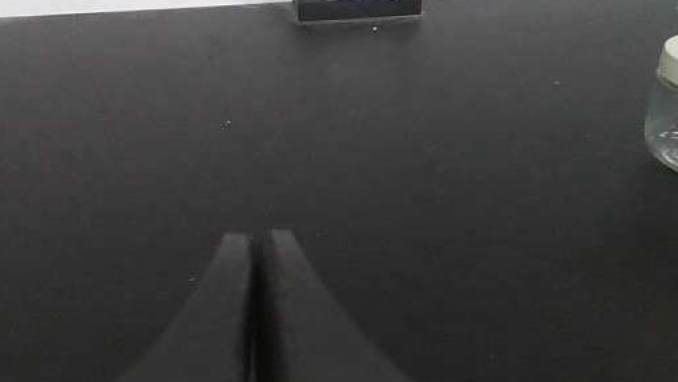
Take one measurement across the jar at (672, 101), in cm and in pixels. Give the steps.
Physical size ≈ 8.5 cm
Endpoints: (672, 37), (672, 168)
Apparent size = 168 − 37 = 131 px
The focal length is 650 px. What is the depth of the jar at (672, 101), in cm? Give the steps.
Distance = focal length × physical size / apparent size = 650 × 8.5 / 131 = 42.2 cm
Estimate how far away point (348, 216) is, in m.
0.41
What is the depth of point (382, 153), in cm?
47.9
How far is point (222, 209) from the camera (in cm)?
42.2
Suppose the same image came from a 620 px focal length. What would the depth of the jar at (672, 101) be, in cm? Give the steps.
Distance = focal length × physical size / apparent size = 620 × 8.5 / 131 = 40.2 cm
